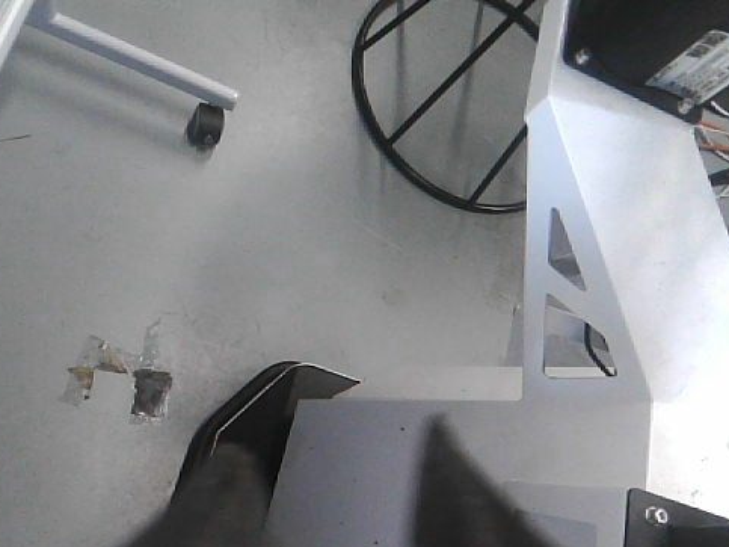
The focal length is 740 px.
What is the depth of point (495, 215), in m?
1.361
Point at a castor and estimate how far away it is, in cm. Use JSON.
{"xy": [207, 124], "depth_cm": 111.9}
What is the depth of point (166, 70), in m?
1.088
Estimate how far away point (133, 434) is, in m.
1.015
